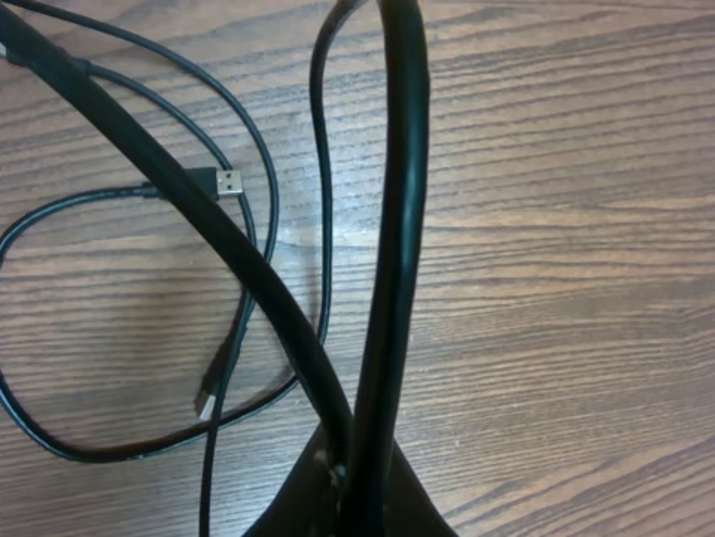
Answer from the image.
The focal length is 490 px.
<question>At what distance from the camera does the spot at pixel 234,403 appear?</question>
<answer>10.0 inches</answer>
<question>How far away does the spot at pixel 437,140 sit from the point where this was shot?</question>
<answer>10.8 inches</answer>
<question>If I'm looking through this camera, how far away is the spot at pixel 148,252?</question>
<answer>9.5 inches</answer>
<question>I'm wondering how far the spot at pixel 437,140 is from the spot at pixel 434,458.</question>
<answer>7.2 inches</answer>
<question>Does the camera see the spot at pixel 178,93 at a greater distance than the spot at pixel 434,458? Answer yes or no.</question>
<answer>no</answer>
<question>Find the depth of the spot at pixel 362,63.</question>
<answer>10.4 inches</answer>
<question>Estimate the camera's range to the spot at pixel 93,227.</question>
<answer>9.3 inches</answer>
